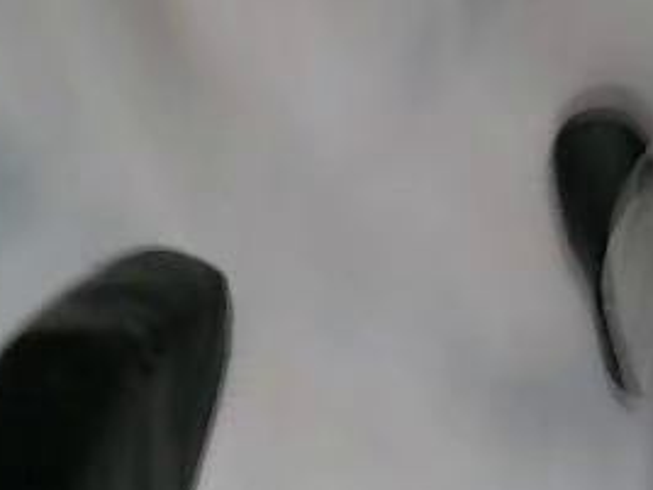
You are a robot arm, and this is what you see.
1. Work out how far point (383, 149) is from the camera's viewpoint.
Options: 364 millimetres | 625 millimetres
625 millimetres
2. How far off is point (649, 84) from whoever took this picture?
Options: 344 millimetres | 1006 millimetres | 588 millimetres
588 millimetres
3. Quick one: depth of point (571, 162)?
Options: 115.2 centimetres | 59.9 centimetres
59.9 centimetres
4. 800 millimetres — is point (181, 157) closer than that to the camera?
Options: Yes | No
Yes
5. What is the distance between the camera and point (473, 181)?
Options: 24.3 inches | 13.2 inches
24.3 inches
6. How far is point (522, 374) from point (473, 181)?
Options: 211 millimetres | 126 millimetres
126 millimetres
